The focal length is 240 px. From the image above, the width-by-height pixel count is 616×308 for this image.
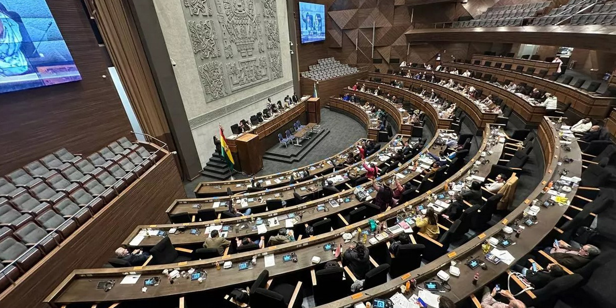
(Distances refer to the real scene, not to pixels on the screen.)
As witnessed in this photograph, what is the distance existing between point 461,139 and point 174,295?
940 cm

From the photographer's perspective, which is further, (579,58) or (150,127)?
(579,58)

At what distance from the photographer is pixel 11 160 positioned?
5.52 metres

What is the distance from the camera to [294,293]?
3797 mm

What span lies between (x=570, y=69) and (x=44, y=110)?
20560 millimetres

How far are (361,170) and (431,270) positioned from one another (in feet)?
13.8

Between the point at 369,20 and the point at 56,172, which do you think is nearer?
the point at 56,172

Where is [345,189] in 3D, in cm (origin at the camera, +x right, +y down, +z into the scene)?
(112, 106, 723)

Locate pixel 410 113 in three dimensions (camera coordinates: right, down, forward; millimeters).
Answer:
(5835, -2282, 13852)

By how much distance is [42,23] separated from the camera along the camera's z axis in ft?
18.8

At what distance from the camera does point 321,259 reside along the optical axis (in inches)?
171

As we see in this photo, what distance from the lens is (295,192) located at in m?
6.61

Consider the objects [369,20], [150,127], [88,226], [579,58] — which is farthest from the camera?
[369,20]

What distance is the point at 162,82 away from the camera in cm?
855

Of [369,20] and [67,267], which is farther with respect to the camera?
[369,20]

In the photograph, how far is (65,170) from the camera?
6000 mm

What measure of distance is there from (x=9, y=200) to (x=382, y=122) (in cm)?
1244

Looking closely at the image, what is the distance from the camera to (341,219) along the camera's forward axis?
5.62m

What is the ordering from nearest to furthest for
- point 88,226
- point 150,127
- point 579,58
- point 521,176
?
point 88,226 < point 521,176 < point 150,127 < point 579,58

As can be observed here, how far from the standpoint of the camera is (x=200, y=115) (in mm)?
10055

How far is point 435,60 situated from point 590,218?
16471mm

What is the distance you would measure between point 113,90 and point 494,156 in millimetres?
11614

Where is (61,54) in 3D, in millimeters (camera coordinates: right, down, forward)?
(-6162, -2495, 6094)
